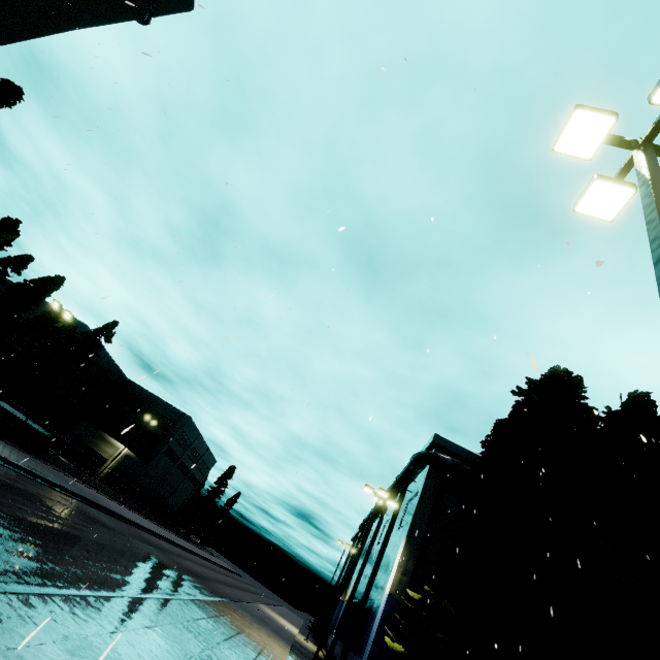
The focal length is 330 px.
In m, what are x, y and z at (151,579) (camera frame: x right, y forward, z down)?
(-8.22, 15.16, 11.44)

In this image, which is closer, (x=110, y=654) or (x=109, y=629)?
(x=110, y=654)

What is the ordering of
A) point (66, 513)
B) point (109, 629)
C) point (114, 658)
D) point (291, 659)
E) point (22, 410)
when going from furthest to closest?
point (22, 410) > point (291, 659) > point (66, 513) > point (109, 629) > point (114, 658)

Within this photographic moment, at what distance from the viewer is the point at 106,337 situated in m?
40.2

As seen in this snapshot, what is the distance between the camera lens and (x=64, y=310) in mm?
30641

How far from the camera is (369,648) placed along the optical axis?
708 inches

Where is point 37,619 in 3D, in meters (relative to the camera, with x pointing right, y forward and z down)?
(-4.83, 5.45, 4.78)

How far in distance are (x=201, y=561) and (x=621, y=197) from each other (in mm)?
53848

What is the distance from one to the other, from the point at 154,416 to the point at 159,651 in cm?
6038

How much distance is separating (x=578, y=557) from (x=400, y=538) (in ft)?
65.3

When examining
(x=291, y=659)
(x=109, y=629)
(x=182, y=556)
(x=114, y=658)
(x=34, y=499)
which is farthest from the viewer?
(x=182, y=556)

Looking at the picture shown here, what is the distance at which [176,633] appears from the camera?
9406 millimetres

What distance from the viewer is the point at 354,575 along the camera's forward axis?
42.9m

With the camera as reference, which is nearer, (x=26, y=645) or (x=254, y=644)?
(x=26, y=645)

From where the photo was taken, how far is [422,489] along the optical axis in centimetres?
2338

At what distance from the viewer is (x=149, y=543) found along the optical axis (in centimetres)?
2542

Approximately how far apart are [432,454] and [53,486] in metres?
24.7

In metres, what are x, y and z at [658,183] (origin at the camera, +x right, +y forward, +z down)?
(4.30, 4.32, -1.92)

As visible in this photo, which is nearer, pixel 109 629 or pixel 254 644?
pixel 109 629

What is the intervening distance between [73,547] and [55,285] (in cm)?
4286

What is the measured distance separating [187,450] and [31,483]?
51.0 m

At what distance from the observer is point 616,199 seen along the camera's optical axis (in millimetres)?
5910

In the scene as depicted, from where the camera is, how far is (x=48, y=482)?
19703mm
